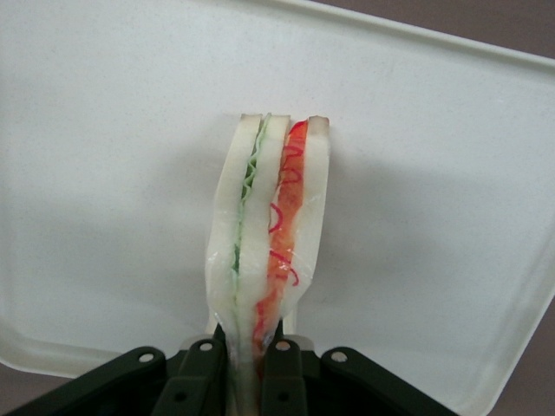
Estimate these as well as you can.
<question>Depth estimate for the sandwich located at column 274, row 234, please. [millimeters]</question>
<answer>About 143 millimeters from the camera.</answer>
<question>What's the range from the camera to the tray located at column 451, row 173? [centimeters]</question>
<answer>20.3 centimeters.</answer>
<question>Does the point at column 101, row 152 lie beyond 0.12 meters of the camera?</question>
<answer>Yes.</answer>
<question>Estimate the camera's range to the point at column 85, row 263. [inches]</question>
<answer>The point at column 85, row 263 sits about 8.8 inches away.</answer>
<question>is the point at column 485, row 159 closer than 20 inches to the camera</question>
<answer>Yes.</answer>
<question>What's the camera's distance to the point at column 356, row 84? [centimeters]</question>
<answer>Depth: 18.6 centimeters.</answer>
